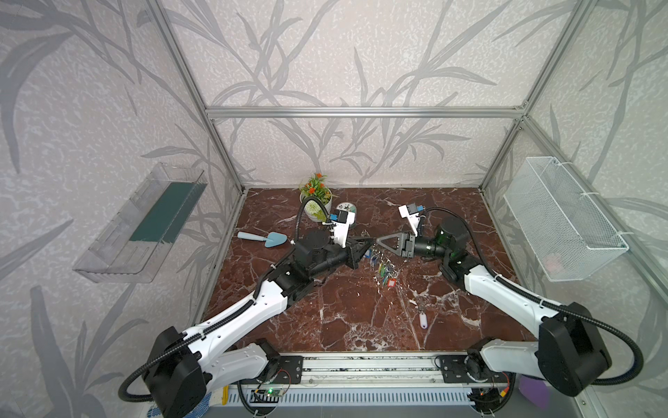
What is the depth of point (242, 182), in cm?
125.6
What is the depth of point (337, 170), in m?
1.22
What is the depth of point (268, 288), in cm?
53.4
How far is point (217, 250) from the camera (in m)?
1.07
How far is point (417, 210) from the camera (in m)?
0.70
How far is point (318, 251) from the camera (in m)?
0.56
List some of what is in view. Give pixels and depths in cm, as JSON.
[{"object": "lilac key tag", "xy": [423, 319], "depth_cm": 84.9}]
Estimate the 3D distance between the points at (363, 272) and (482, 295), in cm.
46.1
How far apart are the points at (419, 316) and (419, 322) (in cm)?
1.6
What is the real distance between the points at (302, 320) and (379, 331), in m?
0.26
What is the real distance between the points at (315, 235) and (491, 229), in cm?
86.0
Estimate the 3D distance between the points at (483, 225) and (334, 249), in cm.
80.9
